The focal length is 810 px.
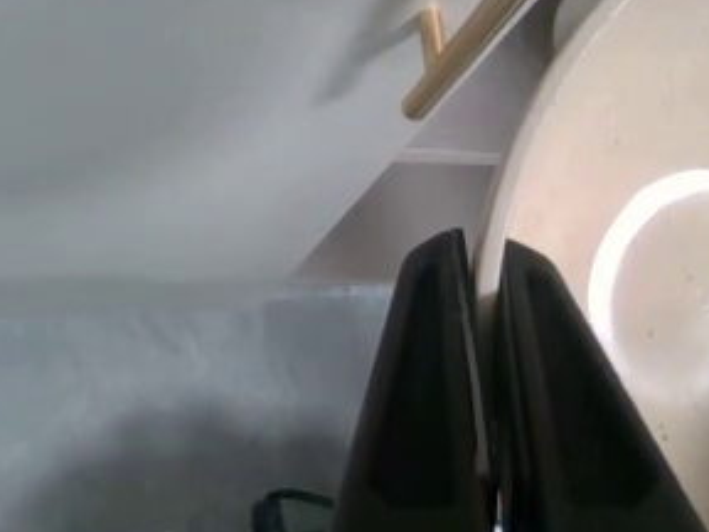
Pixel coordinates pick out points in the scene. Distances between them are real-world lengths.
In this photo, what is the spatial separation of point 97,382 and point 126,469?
0.287 ft

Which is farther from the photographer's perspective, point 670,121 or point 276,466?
point 276,466

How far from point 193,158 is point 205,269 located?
216 millimetres

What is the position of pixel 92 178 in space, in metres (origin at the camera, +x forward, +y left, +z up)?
(0.404, 0.127, 0.043)

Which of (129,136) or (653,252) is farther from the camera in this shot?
(129,136)

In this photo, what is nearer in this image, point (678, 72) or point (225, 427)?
point (678, 72)

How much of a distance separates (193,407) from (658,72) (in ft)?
2.380

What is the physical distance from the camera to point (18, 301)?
62.6cm

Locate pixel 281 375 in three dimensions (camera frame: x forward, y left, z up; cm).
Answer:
(85.1, 7.5, -11.5)

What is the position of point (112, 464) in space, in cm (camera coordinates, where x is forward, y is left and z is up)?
(77.4, 23.0, -18.9)

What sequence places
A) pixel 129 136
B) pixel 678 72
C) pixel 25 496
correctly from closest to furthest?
pixel 678 72 → pixel 129 136 → pixel 25 496

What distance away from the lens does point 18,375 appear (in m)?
0.764

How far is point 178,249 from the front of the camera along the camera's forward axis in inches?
21.36

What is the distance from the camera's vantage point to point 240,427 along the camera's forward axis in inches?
32.41

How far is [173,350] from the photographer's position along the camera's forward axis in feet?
2.685

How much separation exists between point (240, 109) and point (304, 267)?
405 millimetres

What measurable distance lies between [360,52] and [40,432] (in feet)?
1.913

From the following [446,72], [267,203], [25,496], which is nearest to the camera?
[446,72]

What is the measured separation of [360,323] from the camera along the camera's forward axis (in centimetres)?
89.4

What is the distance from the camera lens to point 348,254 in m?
0.764

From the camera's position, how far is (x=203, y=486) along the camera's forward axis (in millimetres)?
797

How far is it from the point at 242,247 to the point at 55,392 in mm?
327

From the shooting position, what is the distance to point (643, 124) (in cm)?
15.1
